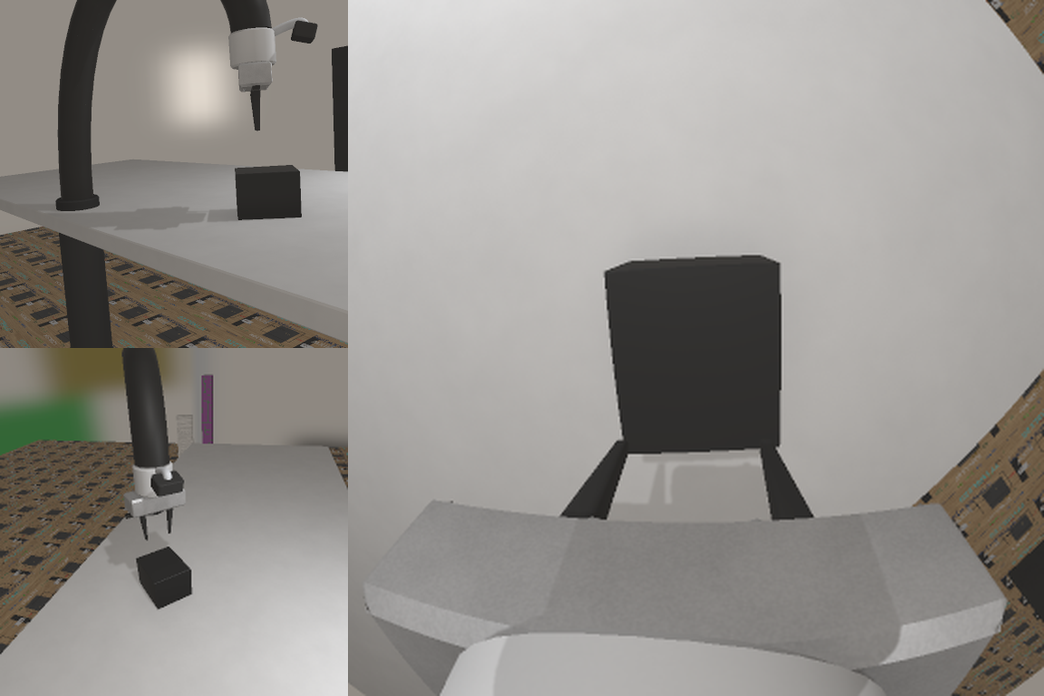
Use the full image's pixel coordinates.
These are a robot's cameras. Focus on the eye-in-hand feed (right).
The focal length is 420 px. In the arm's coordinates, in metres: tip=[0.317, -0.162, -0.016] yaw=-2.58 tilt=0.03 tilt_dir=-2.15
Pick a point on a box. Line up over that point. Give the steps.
Box: pixel (696, 352)
Going straight down, the gripper lands at: (696, 384)
Offset right in the image ≈ 0.000 m
Offset up in the image ≈ 0.017 m
Image right, in the arm's axes = (cos(yaw), sin(yaw)) = (cos(-2.58), sin(-2.58)) = (-0.846, -0.533)
Image up, in the arm's axes = (-sin(yaw), cos(yaw)) = (0.533, -0.846)
Move = offset right * image right + offset up * image up = 0.000 * (-0.846, -0.533) + 0.017 * (0.533, -0.846) = (0.009, -0.014) m
New position = tip + move = (0.317, -0.162) + (0.009, -0.014) = (0.326, -0.176) m
Length of the move = sqrt(0.009^2 + (-0.014)^2) = 0.017 m
Lined up before moving (within 0.02 m)? 0.017 < 0.02, so yes
